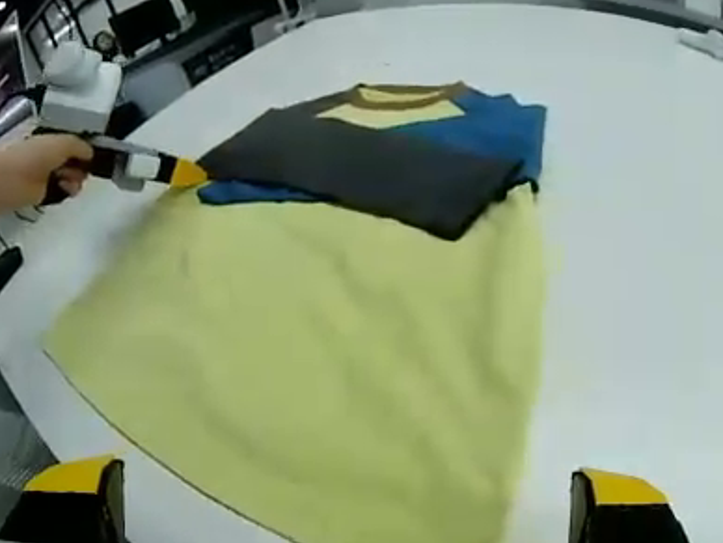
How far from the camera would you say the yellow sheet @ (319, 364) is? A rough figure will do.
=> 20 centimetres.
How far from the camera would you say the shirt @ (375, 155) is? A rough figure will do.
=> 32 centimetres.
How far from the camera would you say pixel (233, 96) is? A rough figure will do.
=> 60 centimetres.
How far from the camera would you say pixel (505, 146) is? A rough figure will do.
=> 30 centimetres.
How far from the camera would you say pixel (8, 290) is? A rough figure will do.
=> 36 centimetres.
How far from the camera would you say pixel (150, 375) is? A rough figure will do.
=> 21 centimetres.
